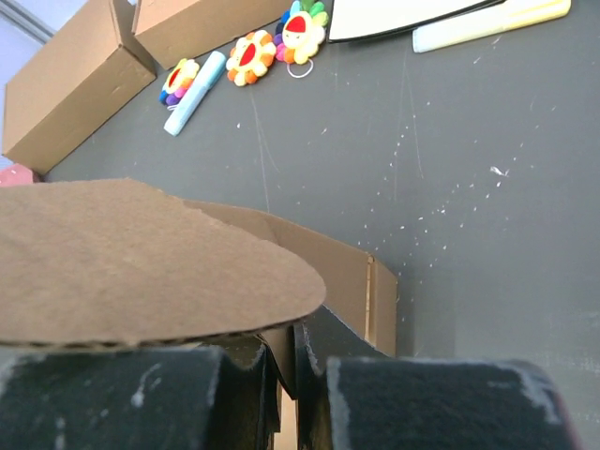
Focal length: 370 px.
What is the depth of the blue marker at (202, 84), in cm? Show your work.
Real size ≈ 11.7 cm
Edges: (170, 133), (222, 55)
Size in the image = √((222 − 170)² + (133 − 55)²) = 94 px
Depth = focal length × real size / size in the image = 370 × 11.7 / 94 = 46.1 cm
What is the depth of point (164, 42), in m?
0.480
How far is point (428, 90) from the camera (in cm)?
32.2
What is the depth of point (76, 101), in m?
0.518
